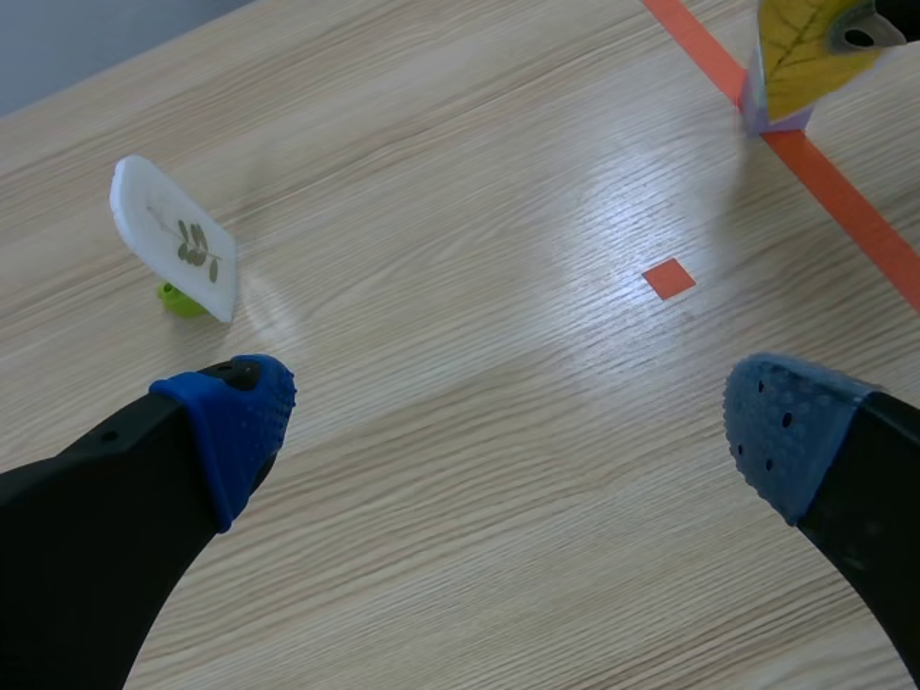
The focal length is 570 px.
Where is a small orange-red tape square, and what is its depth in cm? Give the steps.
Location: (669, 279)
Endpoints: (653, 287), (685, 270)
Span in pixels = √((685 - 653)² + (287 - 270)²) = 36 px
Actual span ≈ 1.9 cm
Distance = focal length · actual span / span in pixels = 570 · 1.9 / 36 = 30.1 cm
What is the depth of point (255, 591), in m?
0.29
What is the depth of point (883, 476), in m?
0.07
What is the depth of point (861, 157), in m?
0.30
